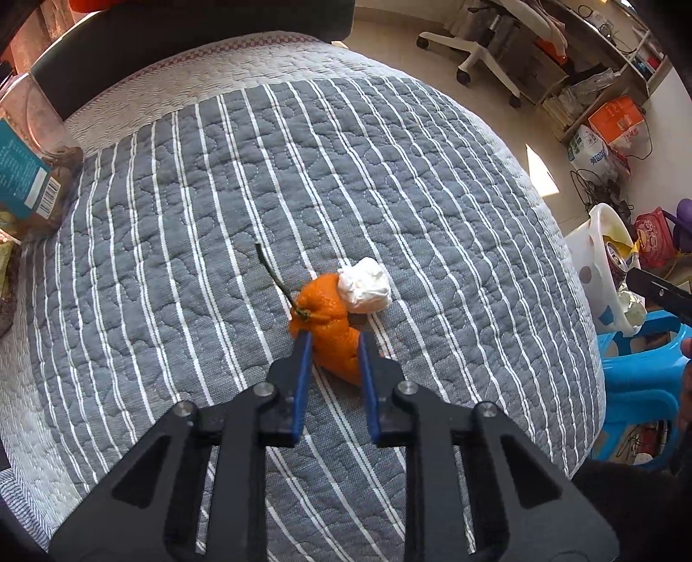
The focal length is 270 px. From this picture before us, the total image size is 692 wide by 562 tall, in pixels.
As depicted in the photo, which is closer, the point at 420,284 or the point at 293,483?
the point at 293,483

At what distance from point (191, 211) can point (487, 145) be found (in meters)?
0.290

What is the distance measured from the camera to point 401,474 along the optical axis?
0.125 m

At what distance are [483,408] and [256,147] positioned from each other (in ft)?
0.677

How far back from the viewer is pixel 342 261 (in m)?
0.166

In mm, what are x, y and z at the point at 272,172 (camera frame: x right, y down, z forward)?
(-43, -70, 176)

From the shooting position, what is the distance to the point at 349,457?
4.97 inches

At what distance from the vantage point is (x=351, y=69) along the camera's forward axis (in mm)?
231

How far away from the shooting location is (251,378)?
0.136 meters

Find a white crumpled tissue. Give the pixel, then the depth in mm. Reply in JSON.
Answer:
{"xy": [366, 292], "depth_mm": 139}

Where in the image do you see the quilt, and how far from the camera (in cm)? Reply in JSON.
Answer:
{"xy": [389, 173], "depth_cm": 19.3}

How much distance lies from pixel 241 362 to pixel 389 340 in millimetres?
87

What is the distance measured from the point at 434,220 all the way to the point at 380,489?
0.619ft

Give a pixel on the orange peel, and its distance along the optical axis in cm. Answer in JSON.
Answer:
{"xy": [331, 333], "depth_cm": 12.8}

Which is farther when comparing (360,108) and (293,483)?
(360,108)

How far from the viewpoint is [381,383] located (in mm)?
82

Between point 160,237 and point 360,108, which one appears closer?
point 160,237

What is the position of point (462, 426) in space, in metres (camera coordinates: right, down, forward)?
(0.039, 0.047, 0.064)

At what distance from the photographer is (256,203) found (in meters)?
0.168

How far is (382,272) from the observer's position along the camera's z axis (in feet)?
0.501
